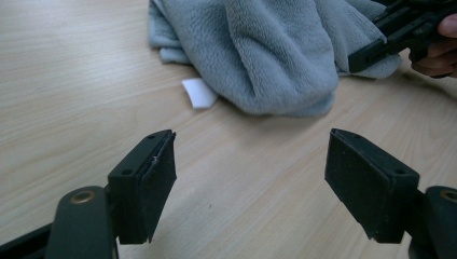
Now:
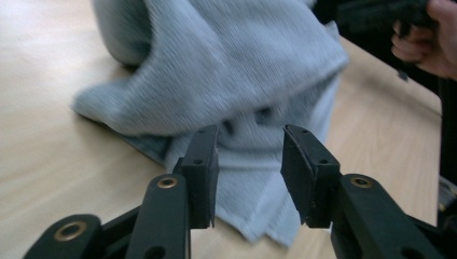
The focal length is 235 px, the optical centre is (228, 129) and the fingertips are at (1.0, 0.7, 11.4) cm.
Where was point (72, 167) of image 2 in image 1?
[105, 149]
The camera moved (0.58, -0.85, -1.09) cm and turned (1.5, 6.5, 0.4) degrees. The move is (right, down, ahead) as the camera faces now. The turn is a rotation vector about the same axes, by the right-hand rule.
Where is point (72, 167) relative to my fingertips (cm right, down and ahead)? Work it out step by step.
Same point in image 1: (105, 149)
Lens distortion: small, but there's too little parallax to triangulate reliably
Depth: about 15.3 cm
Right of the camera = (x - centre x) * depth / focal length = (72 - 228) * 15.3 / 235 = -10.2 cm
Down from the camera = (y - centre y) * depth / focal length = (167 - 129) * 15.3 / 235 = 2.5 cm
From the fingertips = (right, down, depth) - fingertips = (-10.2, 2.5, 15.3) - (1.0, 0.7, 11.4) = (-11.2, 1.8, 3.9) cm
Is that point where the fingertips would close? no
